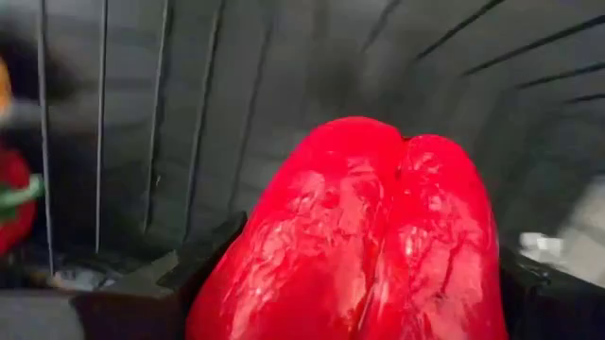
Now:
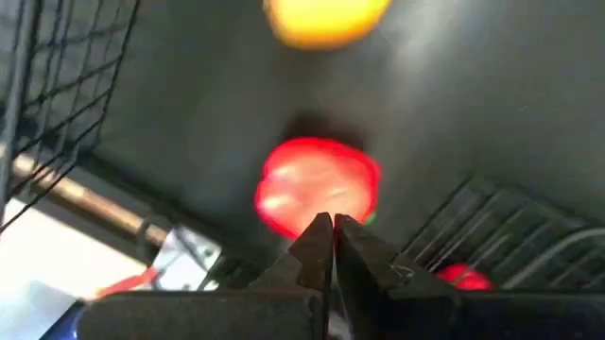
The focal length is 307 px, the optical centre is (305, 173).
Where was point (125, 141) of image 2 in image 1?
out of view
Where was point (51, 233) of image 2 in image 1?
out of view
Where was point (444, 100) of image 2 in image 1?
out of view
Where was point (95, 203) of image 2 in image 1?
out of view
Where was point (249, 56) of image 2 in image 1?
out of view
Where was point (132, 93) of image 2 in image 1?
out of view
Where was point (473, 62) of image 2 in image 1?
out of view
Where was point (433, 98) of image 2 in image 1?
out of view
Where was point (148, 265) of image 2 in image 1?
out of view
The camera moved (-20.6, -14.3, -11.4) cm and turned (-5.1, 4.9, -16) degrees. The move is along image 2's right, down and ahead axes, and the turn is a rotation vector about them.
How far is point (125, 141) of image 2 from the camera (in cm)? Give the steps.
In image 1: out of view, so can't triangulate
Estimated depth ≈ 27.7 cm
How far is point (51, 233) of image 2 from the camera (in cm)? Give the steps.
In image 1: out of view, so can't triangulate
Estimated depth ≈ 31.9 cm
